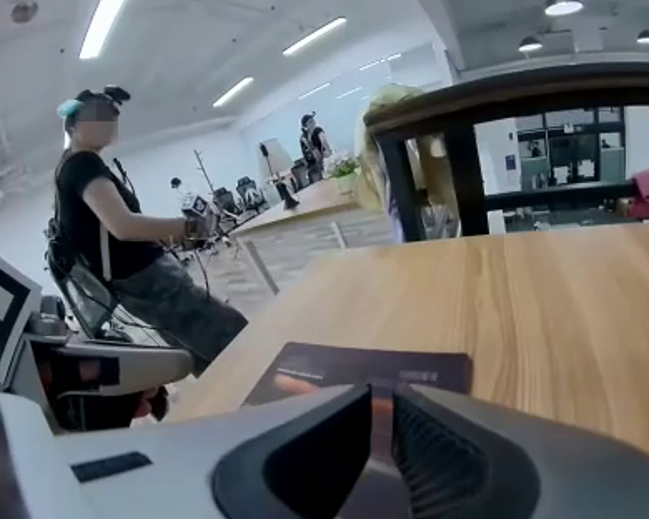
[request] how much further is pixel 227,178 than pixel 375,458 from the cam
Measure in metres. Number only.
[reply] 5.603
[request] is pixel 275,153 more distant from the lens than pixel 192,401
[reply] Yes.
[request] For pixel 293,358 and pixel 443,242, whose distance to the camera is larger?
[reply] pixel 443,242
